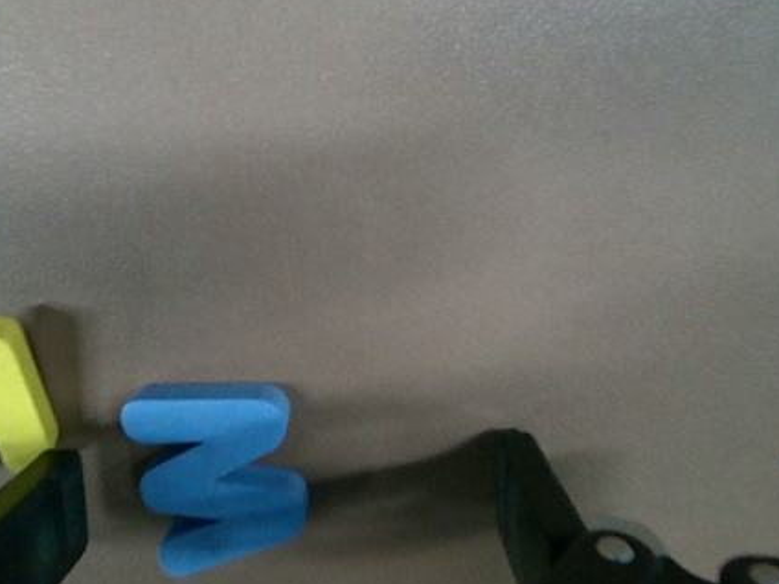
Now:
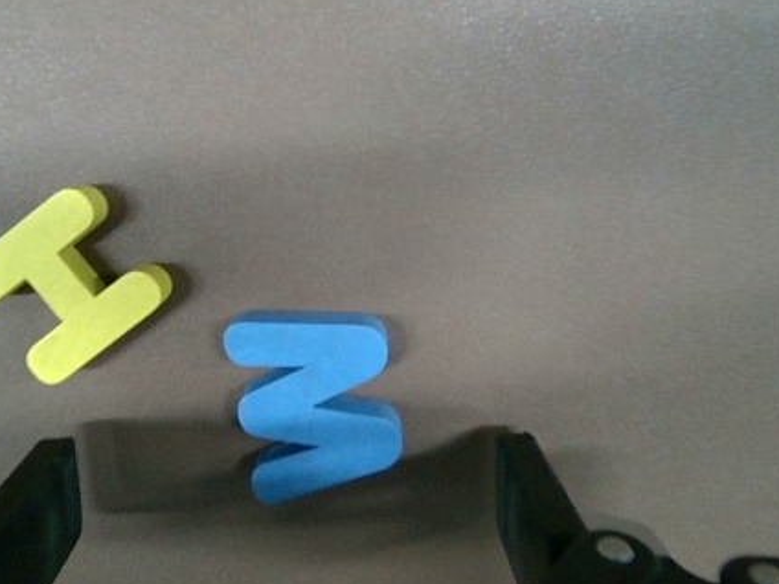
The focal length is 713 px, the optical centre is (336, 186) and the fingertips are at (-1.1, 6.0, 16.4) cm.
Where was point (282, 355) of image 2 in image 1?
[179, 431]
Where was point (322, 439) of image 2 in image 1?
[224, 513]
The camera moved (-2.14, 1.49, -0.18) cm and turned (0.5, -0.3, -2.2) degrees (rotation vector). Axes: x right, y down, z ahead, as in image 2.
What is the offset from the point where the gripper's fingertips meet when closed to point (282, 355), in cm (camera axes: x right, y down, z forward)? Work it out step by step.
Match in image 1: (179, 431)
Lens distortion: small
With the camera's turn undone = (179, 431) rotated by (-0.5, 0.3, 2.2) degrees = (173, 432)
Disparity in x = 173 - 282 = -109 px
Pixels from centre = 173 - 336 = -163 px
Depth = (focal length * move right - pixels from centre * move ahead) / disparity = (713 * (-2.14) - (-163) * (-0.18)) / (-109) = (-1525.82 - 29.34) / (-109) = -1555.16 / (-109) = 14.3 cm
Right of the camera = (x - centre x) * depth / focal length = (282 - 336) * 14.3 / 713 = -1.1 cm
Down from the camera = (y - centre y) * depth / focal length = (355 - 186) * 14.3 / 713 = 3.4 cm
From the fingertips = (right, down, depth) - fingertips = (-1.1, 3.4, 14.3) - (-1.1, 6.0, 16.4) = (0.0, -2.6, -2.1) cm
Would closing now pinch that exact spot? no
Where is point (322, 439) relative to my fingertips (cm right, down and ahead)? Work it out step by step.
Match in image 1: (224, 513)
Lens distortion: small
With the camera's turn undone = (224, 513) rotated by (-0.5, 0.3, 2.2) degrees = (215, 516)
Disparity in x = 215 - 322 = -107 px
Pixels from centre = 215 - 336 = -121 px
Depth = (focal length * move right - pixels from centre * move ahead) / disparity = (713 * (-2.14) - (-121) * (-0.18)) / (-107) = (-1525.82 - 21.78) / (-107) = -1547.6 / (-107) = 14.5 cm
Right of the camera = (x - centre x) * depth / focal length = (322 - 336) * 14.5 / 713 = -0.3 cm
Down from the camera = (y - centre y) * depth / focal length = (439 - 186) * 14.5 / 713 = 5.1 cm
From the fingertips = (right, down, depth) - fingertips = (-0.3, 5.1, 14.5) - (-1.1, 6.0, 16.4) = (0.8, -0.9, -1.9) cm
Would closing now pinch that exact spot? yes
